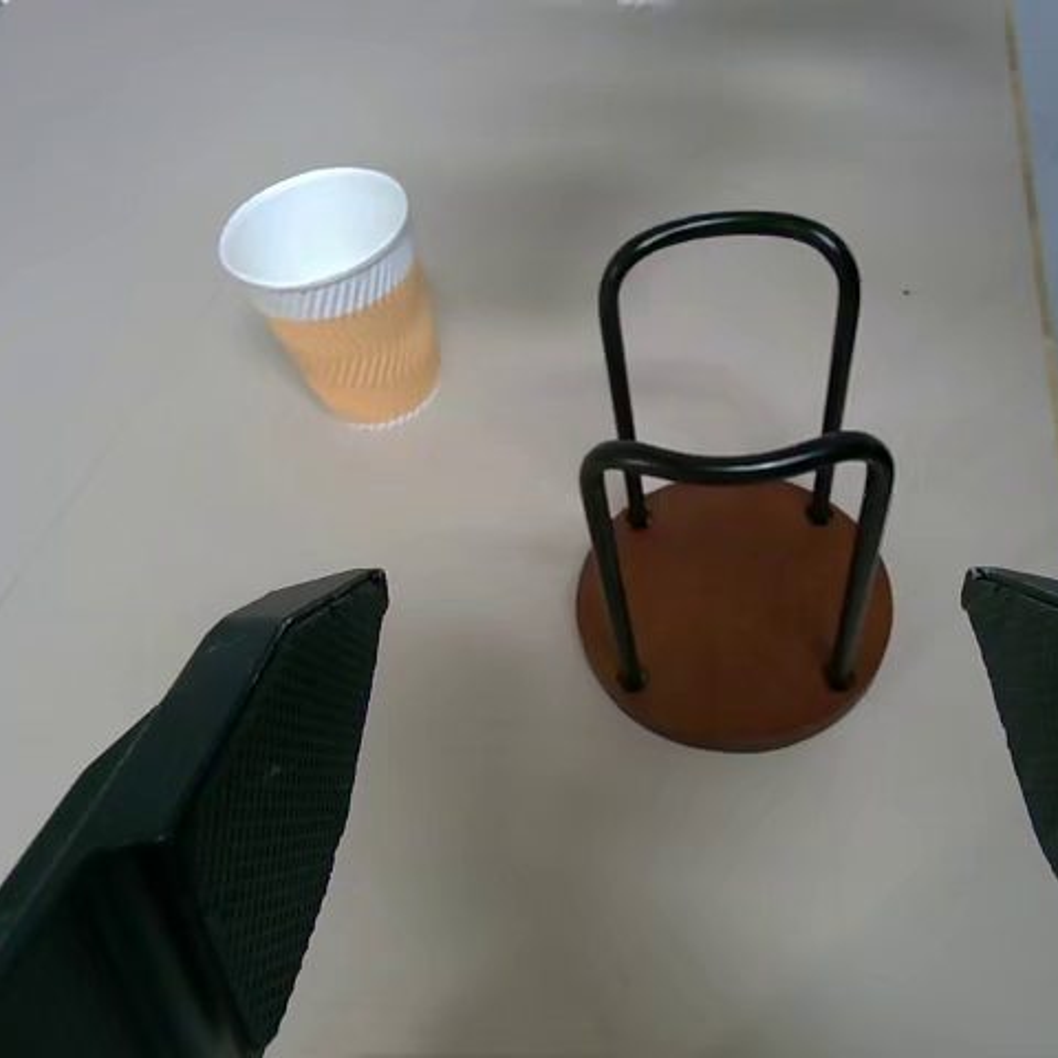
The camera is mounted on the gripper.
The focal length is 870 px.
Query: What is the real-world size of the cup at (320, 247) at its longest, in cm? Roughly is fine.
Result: Approx. 10cm.
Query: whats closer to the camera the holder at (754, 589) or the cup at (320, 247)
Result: The holder.
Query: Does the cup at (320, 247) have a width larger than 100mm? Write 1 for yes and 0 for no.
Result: 0
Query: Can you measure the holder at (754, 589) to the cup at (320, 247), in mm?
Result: Approx. 215mm.
